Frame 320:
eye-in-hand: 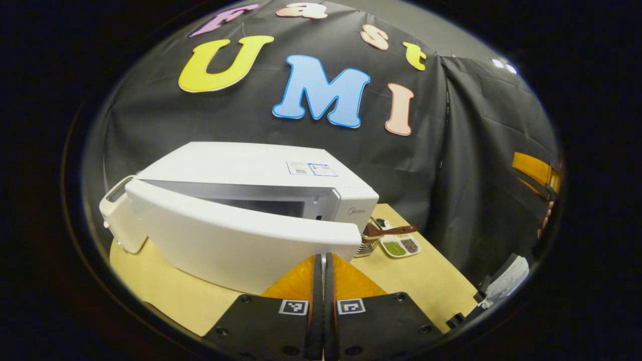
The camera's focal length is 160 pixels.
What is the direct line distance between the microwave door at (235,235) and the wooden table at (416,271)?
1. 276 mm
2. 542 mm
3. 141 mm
2.
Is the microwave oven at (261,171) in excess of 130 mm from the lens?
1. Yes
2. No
1.
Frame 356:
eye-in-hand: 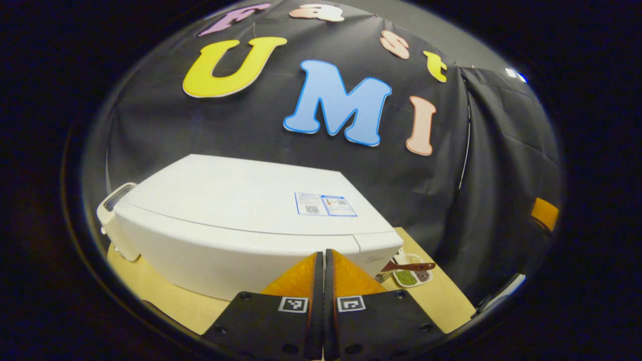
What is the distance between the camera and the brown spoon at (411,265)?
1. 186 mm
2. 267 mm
2.
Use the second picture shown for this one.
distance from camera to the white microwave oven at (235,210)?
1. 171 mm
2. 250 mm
1.
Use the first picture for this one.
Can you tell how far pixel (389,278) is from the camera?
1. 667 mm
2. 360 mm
2.
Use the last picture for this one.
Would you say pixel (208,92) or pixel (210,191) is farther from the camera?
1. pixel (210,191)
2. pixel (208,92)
2.
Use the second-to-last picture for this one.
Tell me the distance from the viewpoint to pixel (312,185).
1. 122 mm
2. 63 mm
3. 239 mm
3.
